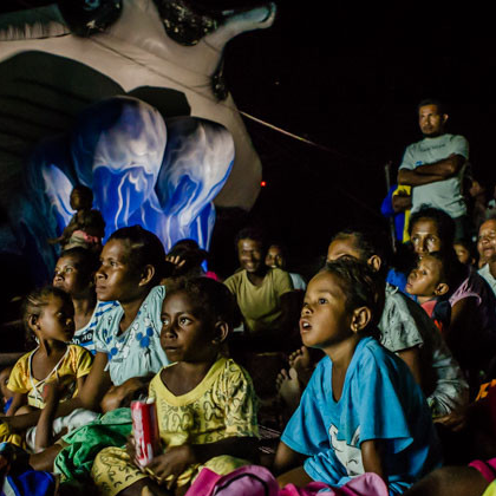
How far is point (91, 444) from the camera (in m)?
2.465
